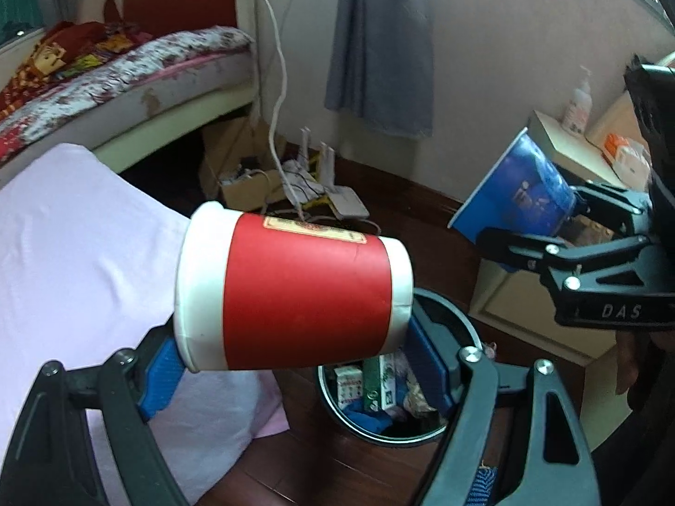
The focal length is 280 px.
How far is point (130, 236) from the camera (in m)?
0.222
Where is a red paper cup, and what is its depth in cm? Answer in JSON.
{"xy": [293, 289], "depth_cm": 8.8}
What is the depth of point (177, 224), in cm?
23.0
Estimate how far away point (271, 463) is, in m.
0.388
